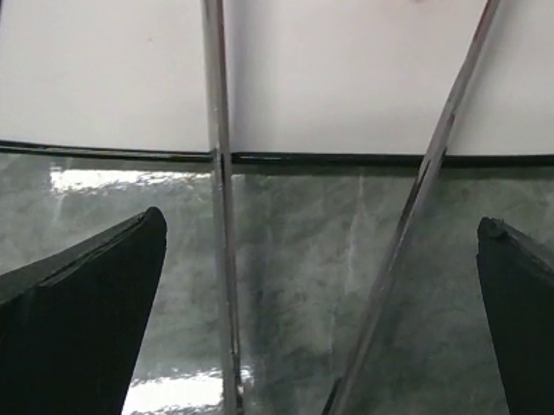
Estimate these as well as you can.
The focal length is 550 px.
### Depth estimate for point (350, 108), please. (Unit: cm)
17.8

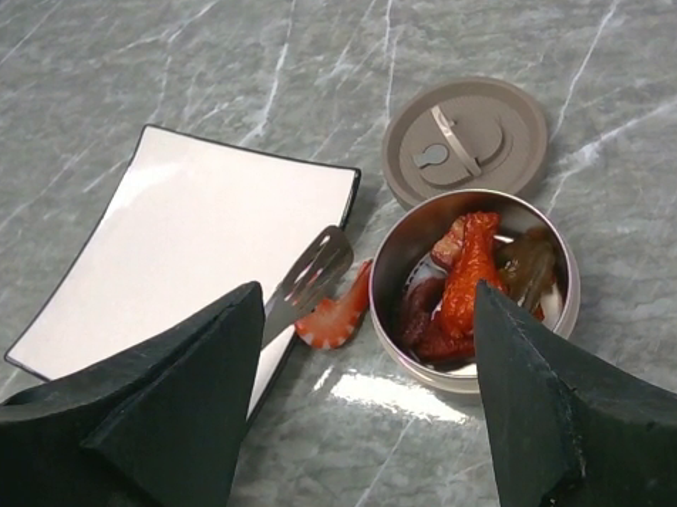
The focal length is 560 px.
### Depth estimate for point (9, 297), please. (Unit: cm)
49.7

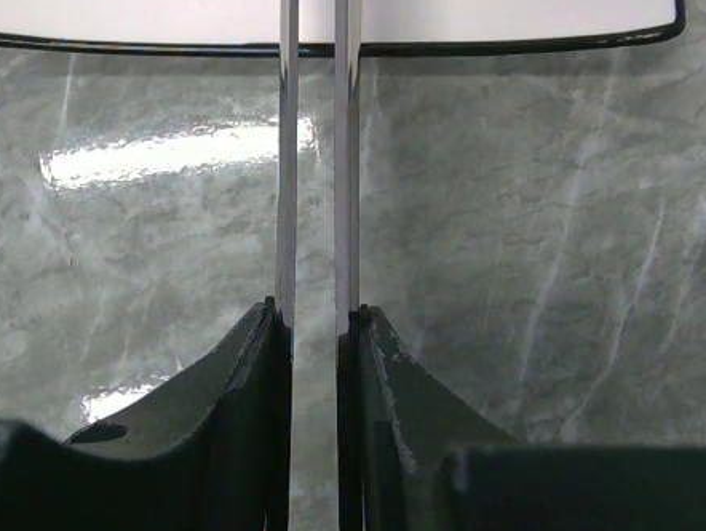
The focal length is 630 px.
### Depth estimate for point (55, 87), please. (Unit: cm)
20.9

